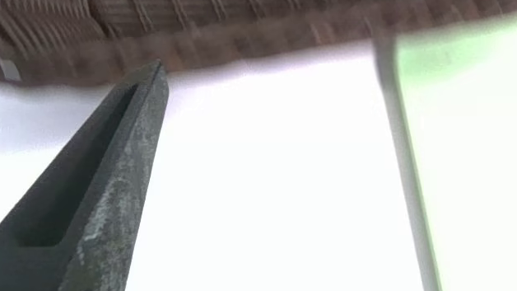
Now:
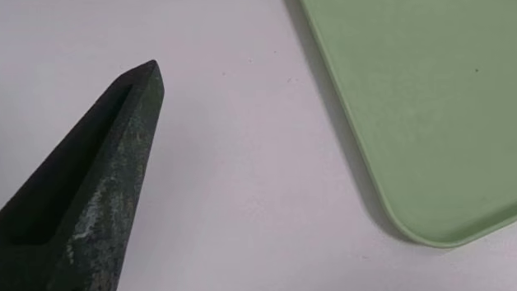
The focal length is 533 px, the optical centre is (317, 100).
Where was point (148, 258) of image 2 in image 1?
out of view
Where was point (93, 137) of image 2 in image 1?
on the gripper
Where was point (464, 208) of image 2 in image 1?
out of view
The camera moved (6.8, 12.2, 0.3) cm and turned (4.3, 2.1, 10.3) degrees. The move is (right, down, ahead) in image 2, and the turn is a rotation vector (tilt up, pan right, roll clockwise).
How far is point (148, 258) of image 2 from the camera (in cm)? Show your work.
Same point in image 1: out of view, so can't triangulate
Estimated depth ≈ 27.2 cm
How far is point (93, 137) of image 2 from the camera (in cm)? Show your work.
Same point in image 1: it moves with the camera, so can't triangulate
Estimated depth ≈ 9.6 cm
